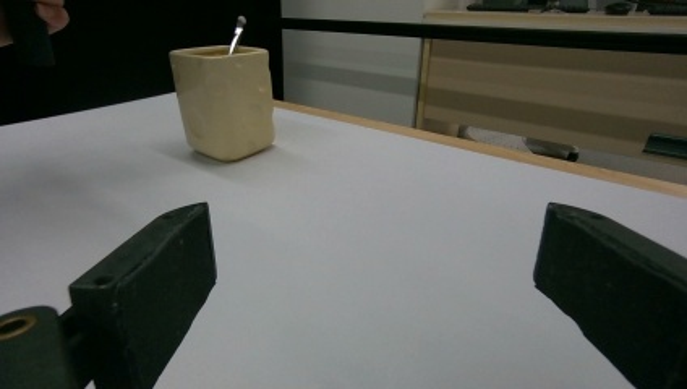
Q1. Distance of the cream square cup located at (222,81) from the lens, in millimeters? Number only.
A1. 337

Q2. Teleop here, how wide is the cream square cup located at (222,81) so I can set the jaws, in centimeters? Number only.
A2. 9.6

